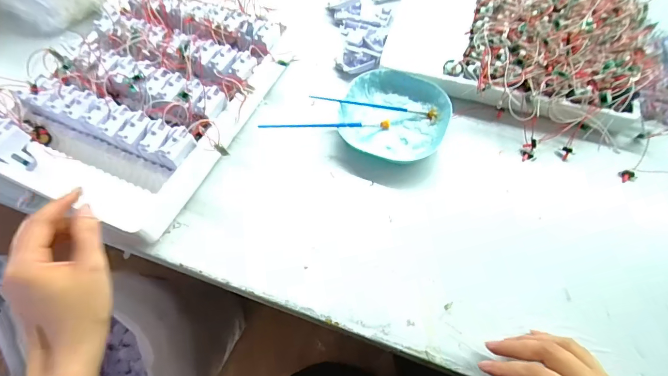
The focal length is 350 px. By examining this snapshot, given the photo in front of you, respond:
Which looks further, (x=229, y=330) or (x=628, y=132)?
(x=229, y=330)

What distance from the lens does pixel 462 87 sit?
44.0cm

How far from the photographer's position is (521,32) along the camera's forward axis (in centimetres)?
46.8

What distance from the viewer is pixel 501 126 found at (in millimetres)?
441

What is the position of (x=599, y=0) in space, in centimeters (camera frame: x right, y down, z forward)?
(37.1, -26.1, 48.6)

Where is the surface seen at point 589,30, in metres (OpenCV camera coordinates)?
(0.334, -0.206, 0.455)

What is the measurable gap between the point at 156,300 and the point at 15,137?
1.247 ft

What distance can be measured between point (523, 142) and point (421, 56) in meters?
0.178

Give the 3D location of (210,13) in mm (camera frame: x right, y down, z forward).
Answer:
(-165, -233, 466)

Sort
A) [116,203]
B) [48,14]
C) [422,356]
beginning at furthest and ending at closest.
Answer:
1. [48,14]
2. [116,203]
3. [422,356]

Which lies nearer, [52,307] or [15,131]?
[52,307]

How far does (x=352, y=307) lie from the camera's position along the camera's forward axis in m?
0.339

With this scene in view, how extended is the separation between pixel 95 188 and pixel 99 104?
97 mm

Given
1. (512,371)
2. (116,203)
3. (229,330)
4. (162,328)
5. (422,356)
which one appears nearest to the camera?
(512,371)

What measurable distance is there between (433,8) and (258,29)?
0.276m

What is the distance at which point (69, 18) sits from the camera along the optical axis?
1.740ft

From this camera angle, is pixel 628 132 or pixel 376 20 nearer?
pixel 628 132

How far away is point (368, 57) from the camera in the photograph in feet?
1.621

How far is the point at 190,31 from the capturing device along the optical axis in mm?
455

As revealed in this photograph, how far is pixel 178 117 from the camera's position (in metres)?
0.406

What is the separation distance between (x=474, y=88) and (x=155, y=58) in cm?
39.7

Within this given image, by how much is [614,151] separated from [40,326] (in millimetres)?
586

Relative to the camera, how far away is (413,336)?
1.072ft
